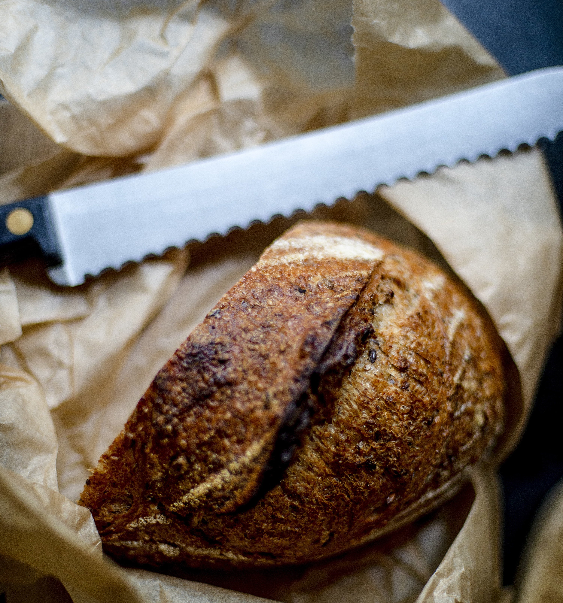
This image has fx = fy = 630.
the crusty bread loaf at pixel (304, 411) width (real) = 0.11 m
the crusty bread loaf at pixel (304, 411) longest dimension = 0.17 m
